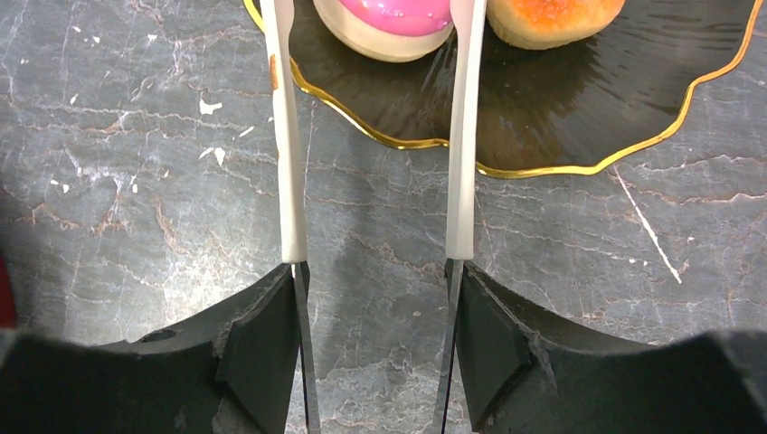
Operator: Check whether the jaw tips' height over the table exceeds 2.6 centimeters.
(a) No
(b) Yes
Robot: (b)
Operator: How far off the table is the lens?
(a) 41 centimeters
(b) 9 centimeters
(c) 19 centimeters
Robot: (c)
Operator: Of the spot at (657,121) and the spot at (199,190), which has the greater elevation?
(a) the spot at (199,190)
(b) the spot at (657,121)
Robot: (b)
